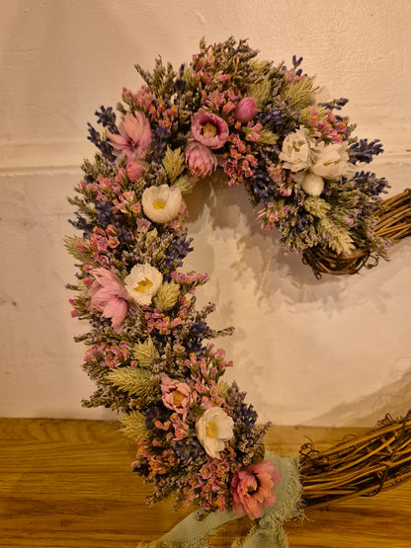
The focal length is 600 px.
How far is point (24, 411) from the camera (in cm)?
60.5
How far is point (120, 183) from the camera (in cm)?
43.0
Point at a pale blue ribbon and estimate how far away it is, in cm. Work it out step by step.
Pixel: (265, 524)
Edges: (138, 546), (300, 493)
Apparent span = sqrt((300 - 138)^2 + (546 - 493)^2) = 170 px
Real span: about 12.5 cm
Depth = focal length * real span / apparent span = 600 * 12.5 / 170 = 44.1 cm
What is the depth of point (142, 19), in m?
0.48
